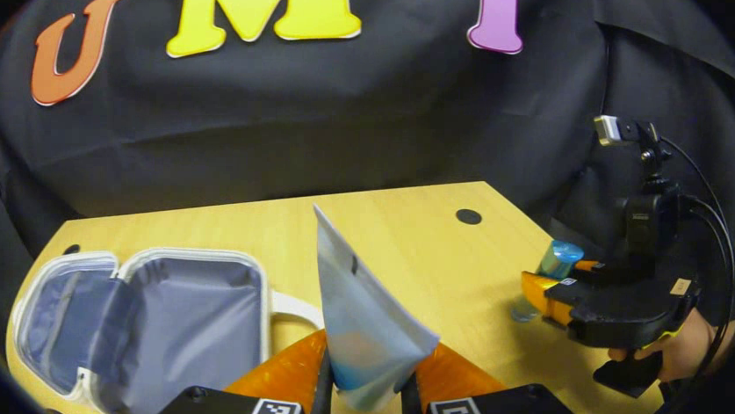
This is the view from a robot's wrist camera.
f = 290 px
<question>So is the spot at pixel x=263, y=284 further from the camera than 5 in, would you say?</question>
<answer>yes</answer>
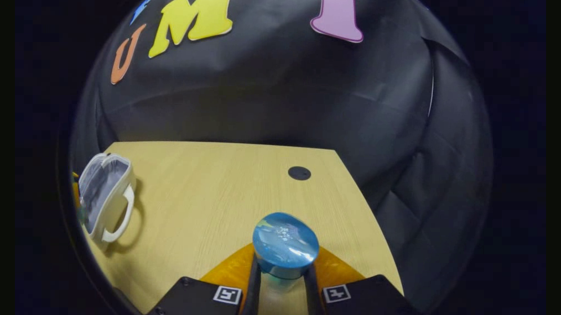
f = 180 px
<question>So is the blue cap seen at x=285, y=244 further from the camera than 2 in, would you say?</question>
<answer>yes</answer>
